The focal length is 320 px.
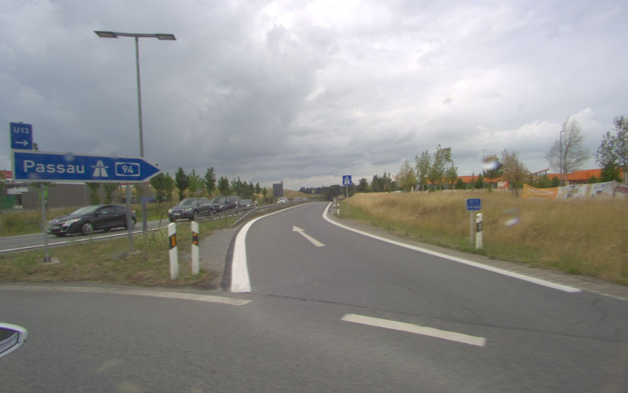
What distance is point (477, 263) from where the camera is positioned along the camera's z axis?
717 cm

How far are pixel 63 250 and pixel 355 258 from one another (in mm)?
8955

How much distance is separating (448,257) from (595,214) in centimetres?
752

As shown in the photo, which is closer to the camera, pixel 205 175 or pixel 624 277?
pixel 624 277

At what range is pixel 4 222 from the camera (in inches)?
963

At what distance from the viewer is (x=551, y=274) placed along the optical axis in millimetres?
6123

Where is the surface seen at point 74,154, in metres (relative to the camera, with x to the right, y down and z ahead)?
(-6.49, -1.08, 8.81)

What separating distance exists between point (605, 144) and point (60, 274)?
3139cm

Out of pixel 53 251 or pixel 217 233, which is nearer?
pixel 53 251

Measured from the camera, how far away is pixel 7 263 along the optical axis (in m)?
8.13

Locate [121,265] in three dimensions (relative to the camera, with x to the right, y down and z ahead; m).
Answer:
(-4.43, 1.54, 7.43)

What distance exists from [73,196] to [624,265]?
230ft

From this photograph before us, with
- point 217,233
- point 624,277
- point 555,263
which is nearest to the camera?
point 624,277

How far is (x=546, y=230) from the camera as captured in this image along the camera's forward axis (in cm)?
1176

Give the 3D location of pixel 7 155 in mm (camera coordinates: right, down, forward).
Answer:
(-7499, -967, 7946)

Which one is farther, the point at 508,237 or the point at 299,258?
the point at 508,237

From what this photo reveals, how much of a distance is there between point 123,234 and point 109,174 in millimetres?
6434

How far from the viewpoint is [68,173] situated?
873 centimetres

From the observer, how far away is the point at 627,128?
76.3 ft

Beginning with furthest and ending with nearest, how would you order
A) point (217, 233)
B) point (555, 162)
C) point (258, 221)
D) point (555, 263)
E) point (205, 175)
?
point (205, 175) > point (555, 162) > point (258, 221) > point (217, 233) > point (555, 263)

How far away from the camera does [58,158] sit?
28.2 feet

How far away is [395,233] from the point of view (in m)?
13.2

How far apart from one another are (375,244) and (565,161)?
3415 centimetres
